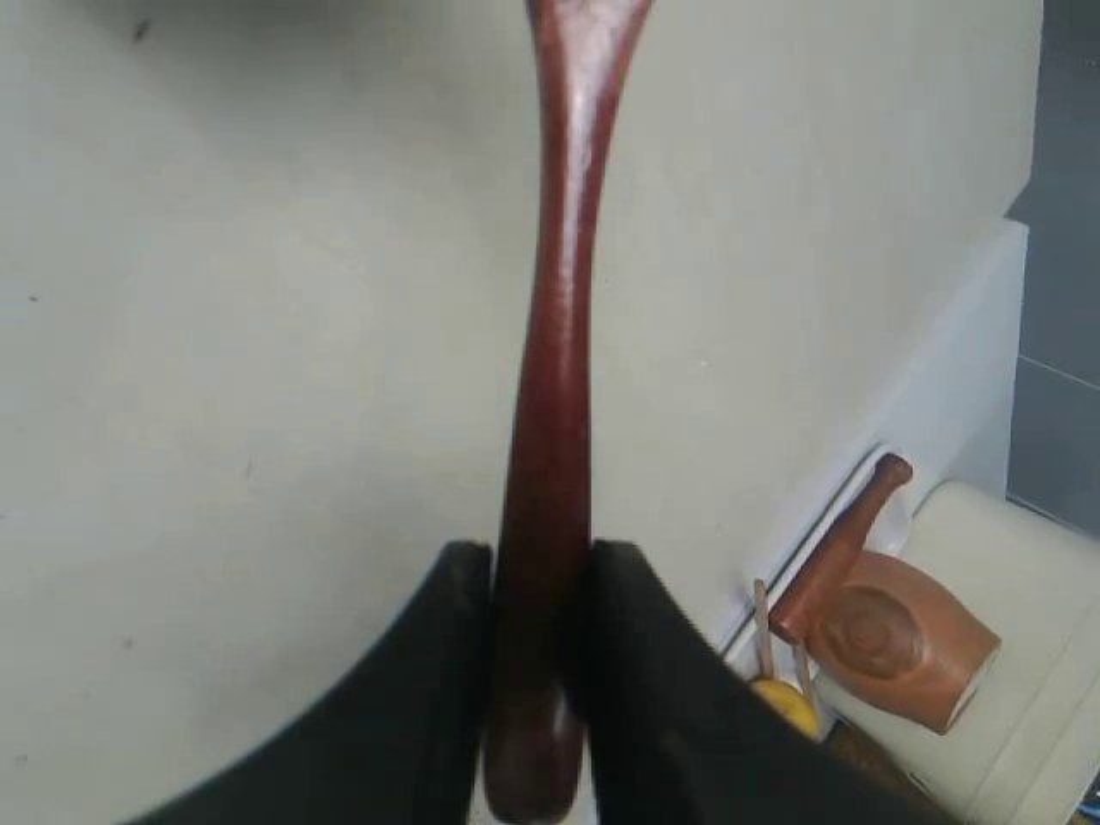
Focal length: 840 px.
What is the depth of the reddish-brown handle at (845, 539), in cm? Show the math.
Real size ≈ 14.3 cm
Endpoints: (781, 635), (900, 459)
Size in pixels = sqrt((900 - 781)^2 + (635 - 459)^2) = 212 px
Depth = focal length * real size / size in pixels = 840 * 14.3 / 212 = 56.7 cm
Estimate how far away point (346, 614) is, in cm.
28.8
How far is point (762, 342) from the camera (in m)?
0.425
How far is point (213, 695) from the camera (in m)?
0.262
